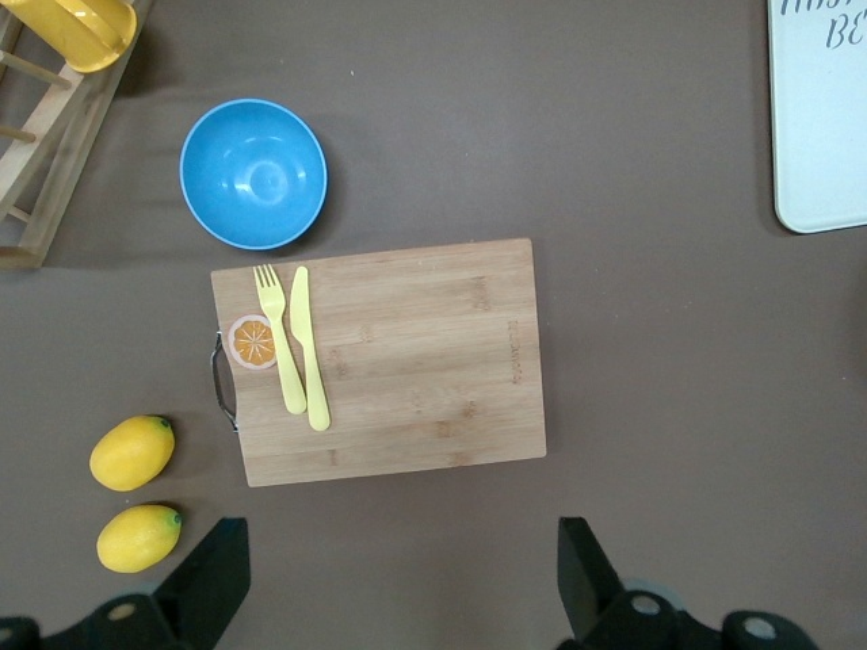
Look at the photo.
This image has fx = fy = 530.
Which way must the camera pan, left or right, for the orange seen at (251, 341) to leave the frame without ever passing the middle? right
Moving sideways at a steady speed, the orange seen at (251, 341) would exit the picture slowest by heading which way, right or left? right
